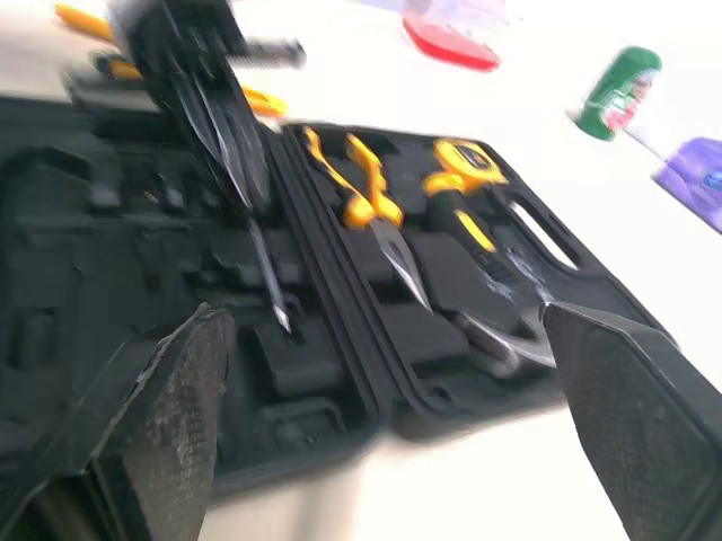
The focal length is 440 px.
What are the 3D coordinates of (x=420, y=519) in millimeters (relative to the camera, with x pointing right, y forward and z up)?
(22, 168, -95)

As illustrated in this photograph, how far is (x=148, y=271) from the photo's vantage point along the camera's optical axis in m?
0.201

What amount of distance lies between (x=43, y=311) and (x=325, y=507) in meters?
0.136

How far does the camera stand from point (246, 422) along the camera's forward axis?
0.168m

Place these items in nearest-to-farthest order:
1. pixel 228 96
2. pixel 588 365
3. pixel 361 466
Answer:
pixel 588 365 < pixel 361 466 < pixel 228 96

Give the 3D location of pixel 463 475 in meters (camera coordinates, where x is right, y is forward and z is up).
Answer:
(0.042, 0.186, -0.086)

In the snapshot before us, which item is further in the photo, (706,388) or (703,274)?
(703,274)

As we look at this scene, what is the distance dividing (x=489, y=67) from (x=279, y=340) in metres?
0.610

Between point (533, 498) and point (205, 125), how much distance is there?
0.232 m

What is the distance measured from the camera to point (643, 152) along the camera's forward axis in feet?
2.043

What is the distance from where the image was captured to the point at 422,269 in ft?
0.793

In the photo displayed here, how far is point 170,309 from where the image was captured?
0.615ft

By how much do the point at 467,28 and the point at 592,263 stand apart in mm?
583

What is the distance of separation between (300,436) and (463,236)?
16.0 centimetres

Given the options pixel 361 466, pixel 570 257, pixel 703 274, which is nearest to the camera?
pixel 361 466

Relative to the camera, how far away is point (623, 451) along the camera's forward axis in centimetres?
7.0

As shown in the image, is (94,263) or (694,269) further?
(694,269)

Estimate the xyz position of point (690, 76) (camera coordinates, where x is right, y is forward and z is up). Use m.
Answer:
(0.446, 0.600, 0.266)

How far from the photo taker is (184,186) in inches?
9.61

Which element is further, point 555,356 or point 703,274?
point 703,274

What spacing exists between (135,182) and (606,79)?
1.971 ft

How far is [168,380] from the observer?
6.5 cm

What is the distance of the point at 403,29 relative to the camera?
0.702m
